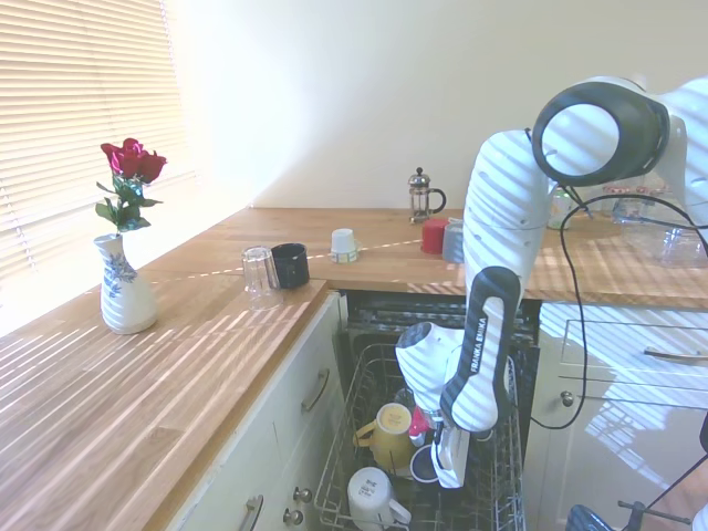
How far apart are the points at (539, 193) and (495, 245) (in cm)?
8.5
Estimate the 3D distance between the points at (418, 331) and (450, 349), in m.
0.059
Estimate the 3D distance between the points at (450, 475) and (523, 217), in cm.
43.8
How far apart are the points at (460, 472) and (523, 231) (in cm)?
42.7
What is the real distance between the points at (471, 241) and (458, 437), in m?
0.377
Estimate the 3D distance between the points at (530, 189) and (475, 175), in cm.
7.7
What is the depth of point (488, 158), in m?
0.566
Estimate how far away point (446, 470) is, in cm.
71.7
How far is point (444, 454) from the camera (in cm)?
71.6
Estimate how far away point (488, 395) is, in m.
0.608
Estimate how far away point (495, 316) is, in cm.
58.2
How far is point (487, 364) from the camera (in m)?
0.600
